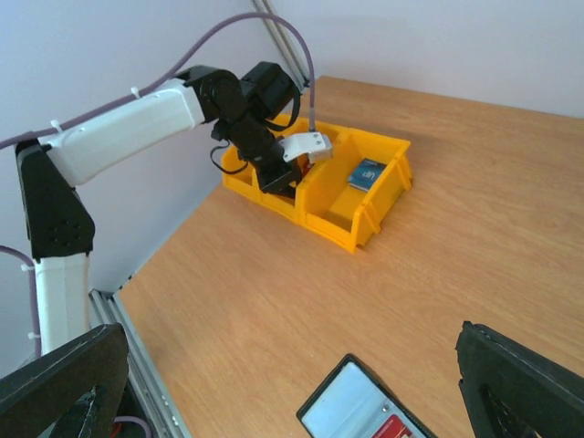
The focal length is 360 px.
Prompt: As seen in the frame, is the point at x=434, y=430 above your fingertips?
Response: no

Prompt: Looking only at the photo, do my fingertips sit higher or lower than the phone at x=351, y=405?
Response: higher

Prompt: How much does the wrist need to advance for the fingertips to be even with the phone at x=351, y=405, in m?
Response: 0.217

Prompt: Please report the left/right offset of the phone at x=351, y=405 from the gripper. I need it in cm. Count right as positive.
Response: 7.2

